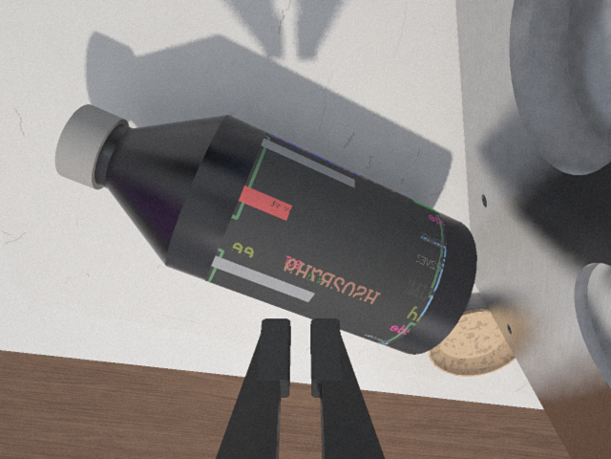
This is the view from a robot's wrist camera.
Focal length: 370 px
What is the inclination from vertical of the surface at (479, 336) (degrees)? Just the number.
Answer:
90
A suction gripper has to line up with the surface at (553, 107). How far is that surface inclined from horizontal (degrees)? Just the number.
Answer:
45
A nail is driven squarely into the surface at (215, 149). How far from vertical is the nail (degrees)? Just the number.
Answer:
59
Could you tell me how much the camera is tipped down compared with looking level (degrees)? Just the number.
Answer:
58
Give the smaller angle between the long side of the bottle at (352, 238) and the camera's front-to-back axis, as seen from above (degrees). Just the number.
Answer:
67
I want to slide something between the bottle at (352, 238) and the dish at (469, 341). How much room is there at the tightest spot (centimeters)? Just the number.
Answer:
5
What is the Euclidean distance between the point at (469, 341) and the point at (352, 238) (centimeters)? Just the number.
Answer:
16
